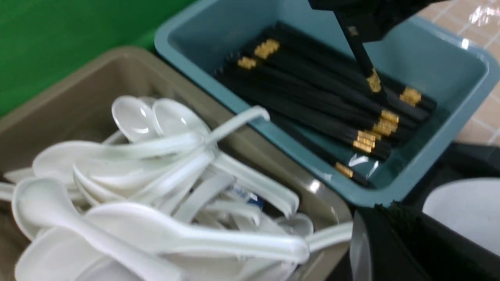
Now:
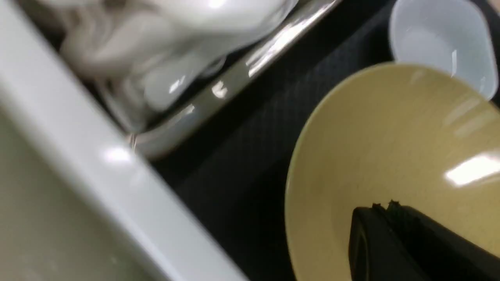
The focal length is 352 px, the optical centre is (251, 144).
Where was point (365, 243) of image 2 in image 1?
on the gripper
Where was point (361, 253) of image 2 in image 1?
on the gripper
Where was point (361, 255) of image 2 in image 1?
on the gripper
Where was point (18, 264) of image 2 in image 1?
out of view
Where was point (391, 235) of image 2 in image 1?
on the gripper
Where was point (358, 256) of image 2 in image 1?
on the gripper
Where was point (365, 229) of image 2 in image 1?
on the gripper
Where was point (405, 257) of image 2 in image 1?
on the gripper
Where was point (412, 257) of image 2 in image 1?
on the gripper
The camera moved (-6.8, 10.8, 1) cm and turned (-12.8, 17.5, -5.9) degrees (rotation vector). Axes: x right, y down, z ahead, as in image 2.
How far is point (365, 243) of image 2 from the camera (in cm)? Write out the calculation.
Match in image 1: it moves with the camera, so can't triangulate
Depth ≈ 9.3 cm
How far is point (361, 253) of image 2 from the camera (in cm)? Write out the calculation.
Match in image 1: it moves with the camera, so can't triangulate
Depth ≈ 9.4 cm
